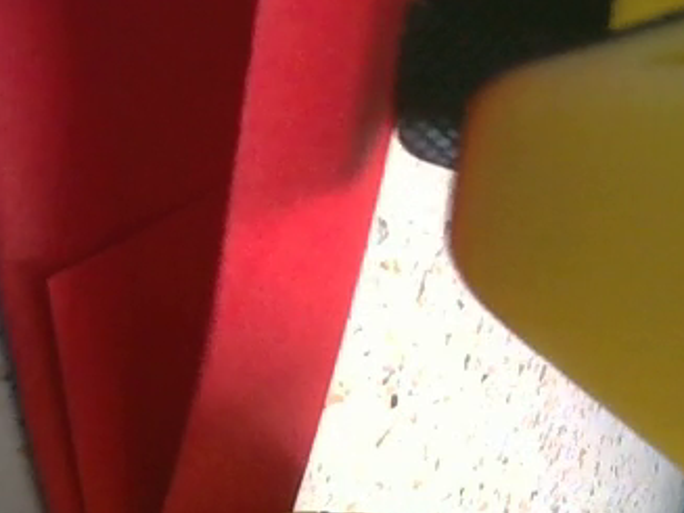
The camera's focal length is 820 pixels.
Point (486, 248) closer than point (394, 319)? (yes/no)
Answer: yes
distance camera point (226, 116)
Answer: about 6.4 cm
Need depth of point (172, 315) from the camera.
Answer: about 6.9 cm
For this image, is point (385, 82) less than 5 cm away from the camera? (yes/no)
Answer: no
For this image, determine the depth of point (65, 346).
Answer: about 6.3 cm
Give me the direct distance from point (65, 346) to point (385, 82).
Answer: about 3.8 cm
